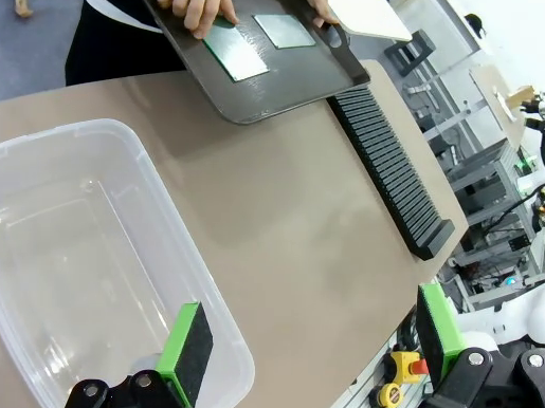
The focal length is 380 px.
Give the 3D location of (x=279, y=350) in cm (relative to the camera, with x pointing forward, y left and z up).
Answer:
(52.9, -1.1, -21.2)

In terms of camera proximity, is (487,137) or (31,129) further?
(487,137)

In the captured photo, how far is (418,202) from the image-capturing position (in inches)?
34.85

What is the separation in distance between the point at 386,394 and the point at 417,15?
3.987 m

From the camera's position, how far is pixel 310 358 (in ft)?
1.822

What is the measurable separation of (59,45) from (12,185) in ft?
4.809

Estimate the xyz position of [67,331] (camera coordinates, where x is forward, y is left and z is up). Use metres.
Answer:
(0.368, 0.227, -0.142)

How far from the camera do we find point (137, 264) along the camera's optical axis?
45.1 centimetres

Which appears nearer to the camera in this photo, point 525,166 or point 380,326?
point 380,326

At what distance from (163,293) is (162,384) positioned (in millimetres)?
377

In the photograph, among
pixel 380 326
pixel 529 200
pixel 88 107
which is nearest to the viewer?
pixel 88 107

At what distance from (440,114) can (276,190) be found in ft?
11.940

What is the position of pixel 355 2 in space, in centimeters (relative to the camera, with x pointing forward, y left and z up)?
(124.2, -30.0, 73.1)

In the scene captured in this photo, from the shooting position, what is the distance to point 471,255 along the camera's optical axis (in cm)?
264.4

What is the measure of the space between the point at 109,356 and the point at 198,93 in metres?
0.433

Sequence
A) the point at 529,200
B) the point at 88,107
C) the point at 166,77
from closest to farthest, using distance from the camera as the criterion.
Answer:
the point at 88,107 < the point at 166,77 < the point at 529,200

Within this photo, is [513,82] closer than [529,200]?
No

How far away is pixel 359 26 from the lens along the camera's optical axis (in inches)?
45.36

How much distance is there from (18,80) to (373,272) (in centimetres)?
151.7

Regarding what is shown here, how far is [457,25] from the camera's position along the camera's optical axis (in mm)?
2821

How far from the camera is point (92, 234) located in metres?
0.429

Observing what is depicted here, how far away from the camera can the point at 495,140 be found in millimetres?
3627

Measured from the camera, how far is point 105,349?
1.271ft
